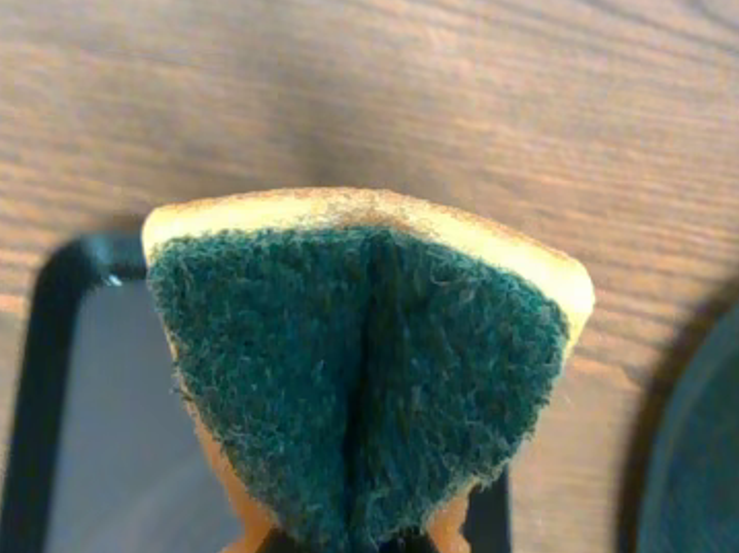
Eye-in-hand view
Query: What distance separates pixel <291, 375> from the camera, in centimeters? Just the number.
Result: 7.8
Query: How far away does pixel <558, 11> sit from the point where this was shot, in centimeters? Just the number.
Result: 39.8
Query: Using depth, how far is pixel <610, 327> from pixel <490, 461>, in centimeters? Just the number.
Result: 27.9
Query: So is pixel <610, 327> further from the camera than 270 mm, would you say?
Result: yes
